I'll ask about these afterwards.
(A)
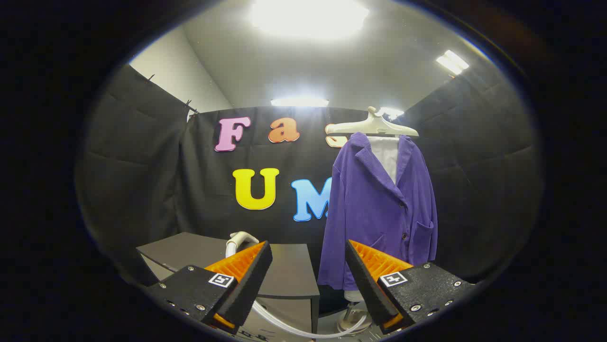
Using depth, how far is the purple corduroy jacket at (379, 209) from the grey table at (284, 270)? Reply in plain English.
~13.3 inches

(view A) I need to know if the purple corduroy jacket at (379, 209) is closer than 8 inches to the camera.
nope

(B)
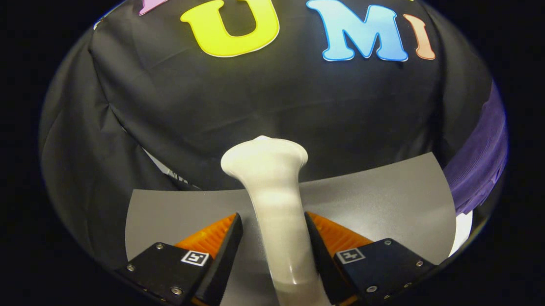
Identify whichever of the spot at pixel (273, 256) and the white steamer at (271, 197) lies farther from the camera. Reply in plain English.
the white steamer at (271, 197)

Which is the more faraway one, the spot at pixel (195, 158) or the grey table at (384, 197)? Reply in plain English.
The spot at pixel (195, 158) is further away.

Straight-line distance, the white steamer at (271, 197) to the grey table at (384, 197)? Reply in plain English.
5.0 inches

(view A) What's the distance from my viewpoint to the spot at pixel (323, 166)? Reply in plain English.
The camera is 41.8 inches from the spot at pixel (323, 166).

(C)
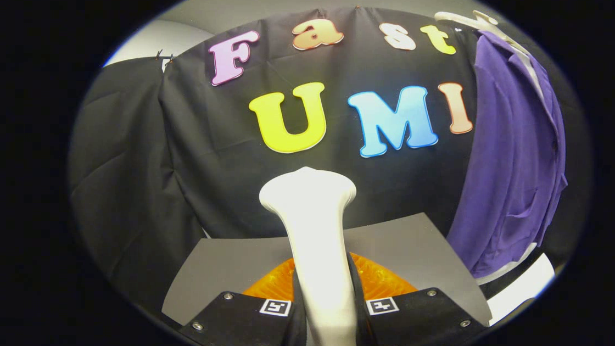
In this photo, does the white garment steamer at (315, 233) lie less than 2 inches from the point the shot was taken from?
nope

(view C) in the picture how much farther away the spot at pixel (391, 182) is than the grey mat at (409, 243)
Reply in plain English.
The gap is 19.5 inches.

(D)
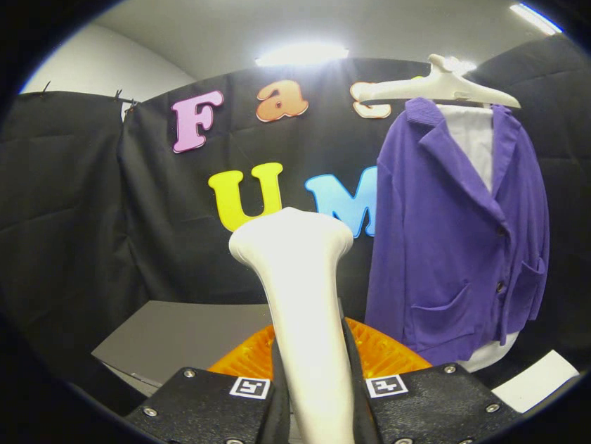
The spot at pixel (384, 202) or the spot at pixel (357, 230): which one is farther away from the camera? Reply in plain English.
Looks like the spot at pixel (357, 230).

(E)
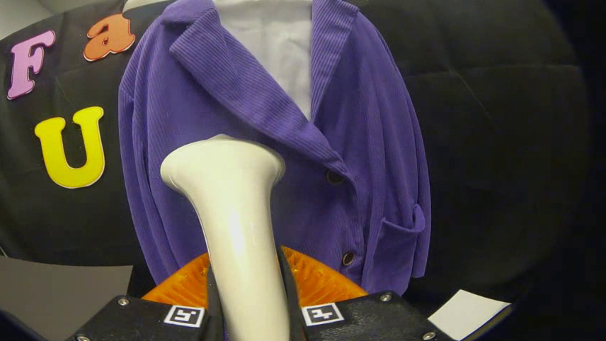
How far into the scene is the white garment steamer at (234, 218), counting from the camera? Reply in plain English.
It's 4.9 inches away.

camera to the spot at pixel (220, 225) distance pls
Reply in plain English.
That's 4.8 inches.

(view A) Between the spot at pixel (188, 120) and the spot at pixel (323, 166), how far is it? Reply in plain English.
Around 46.8 inches, point to point.

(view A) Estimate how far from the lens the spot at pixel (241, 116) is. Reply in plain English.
Close to 41.9 inches.

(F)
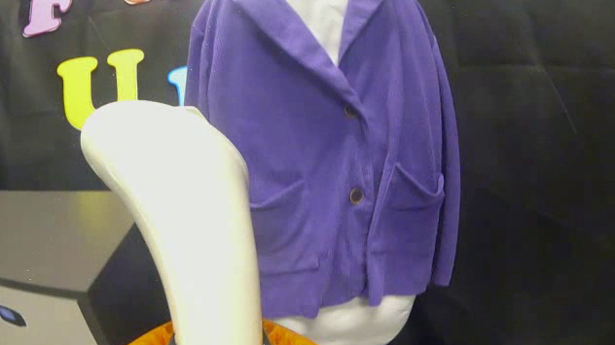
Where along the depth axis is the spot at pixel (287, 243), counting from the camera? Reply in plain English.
It's about 15.8 inches away.

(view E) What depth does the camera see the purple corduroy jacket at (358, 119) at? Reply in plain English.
Estimated at 10.5 inches.

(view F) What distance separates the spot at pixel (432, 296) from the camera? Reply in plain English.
Estimated at 35.2 inches.

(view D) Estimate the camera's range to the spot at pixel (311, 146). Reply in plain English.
It's roughly 35.3 inches from the lens.

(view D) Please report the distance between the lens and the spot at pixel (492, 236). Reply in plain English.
Roughly 11.6 inches from the viewpoint.

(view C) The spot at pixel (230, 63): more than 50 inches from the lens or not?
nope

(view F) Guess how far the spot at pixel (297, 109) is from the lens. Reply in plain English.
Maybe 14.9 inches.

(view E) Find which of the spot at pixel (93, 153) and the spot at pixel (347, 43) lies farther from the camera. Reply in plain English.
The farther one is the spot at pixel (93, 153).

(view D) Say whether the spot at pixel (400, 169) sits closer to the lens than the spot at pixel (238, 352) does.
nope

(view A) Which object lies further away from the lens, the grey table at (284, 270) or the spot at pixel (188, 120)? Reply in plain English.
The spot at pixel (188, 120) is more distant.

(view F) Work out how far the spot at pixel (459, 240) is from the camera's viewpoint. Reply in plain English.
I'd estimate 33.1 inches.

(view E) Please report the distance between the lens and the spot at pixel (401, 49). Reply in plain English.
Close to 25.8 inches.

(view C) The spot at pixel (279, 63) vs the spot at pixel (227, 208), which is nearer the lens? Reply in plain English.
Should be the spot at pixel (279, 63).

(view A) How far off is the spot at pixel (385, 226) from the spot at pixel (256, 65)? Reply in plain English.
approx 98.5 inches

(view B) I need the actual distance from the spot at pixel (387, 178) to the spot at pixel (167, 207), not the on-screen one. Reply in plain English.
It comes to 11.6 inches.

